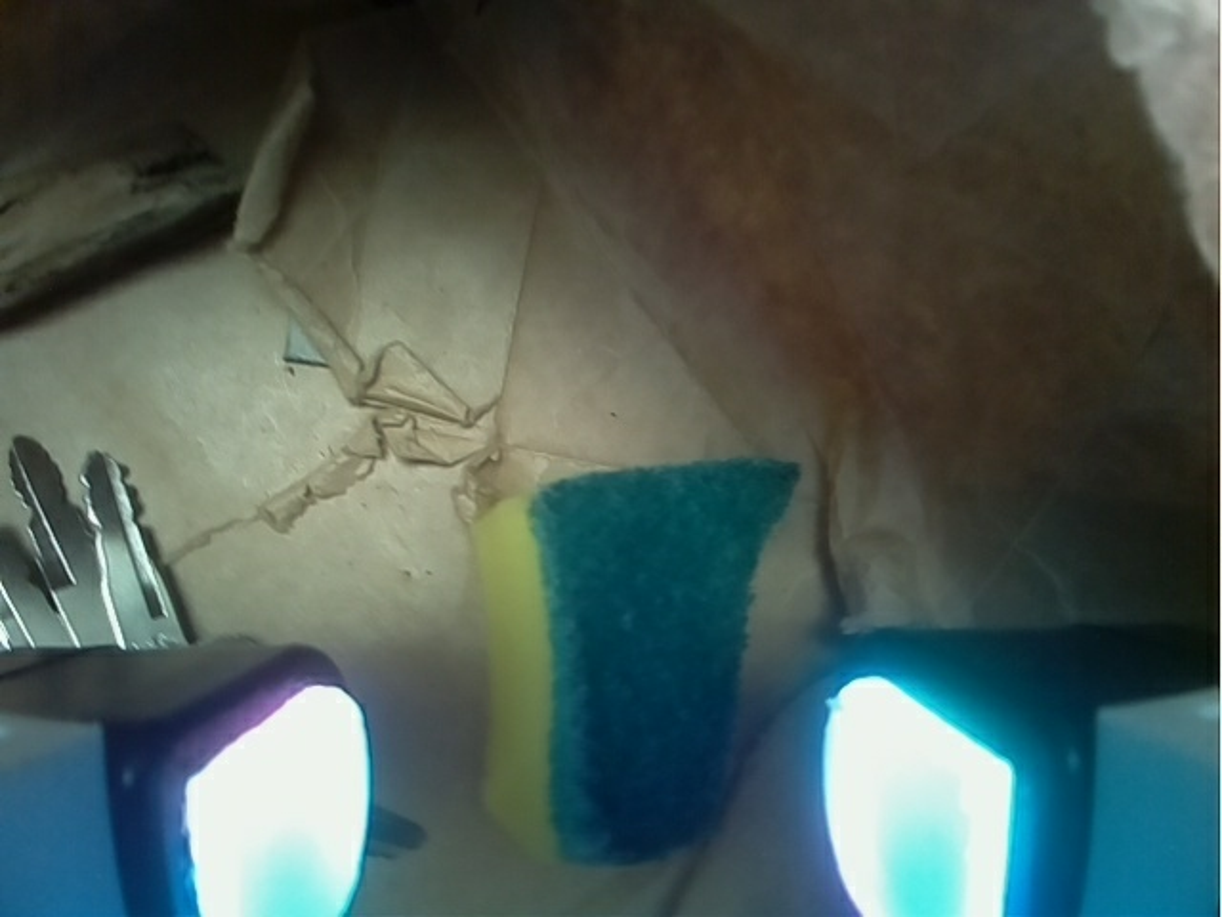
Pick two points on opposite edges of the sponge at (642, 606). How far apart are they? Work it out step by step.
Physical size ~ 5.0 cm
Edges: (636, 469), (653, 858)
Size in pixels = sqrt((653 - 636)**2 + (858 - 469)**2) = 389 px
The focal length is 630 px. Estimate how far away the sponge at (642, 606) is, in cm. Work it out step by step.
Distance = focal length * physical size / size in pixels = 630 * 5.0 / 389 = 8.1 cm
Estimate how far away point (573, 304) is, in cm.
11.7
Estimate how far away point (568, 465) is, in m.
0.114
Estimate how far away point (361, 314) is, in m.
0.109
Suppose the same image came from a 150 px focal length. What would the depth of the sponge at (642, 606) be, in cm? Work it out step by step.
Distance = focal length * physical size / size in pixels = 150 * 5.0 / 389 = 1.9 cm
